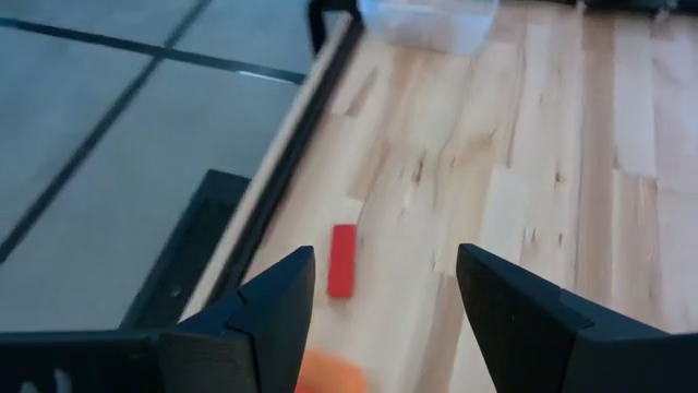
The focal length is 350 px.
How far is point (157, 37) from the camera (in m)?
2.016
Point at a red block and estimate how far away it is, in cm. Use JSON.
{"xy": [343, 252], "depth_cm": 36.9}
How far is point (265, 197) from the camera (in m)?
0.412
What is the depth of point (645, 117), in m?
0.434
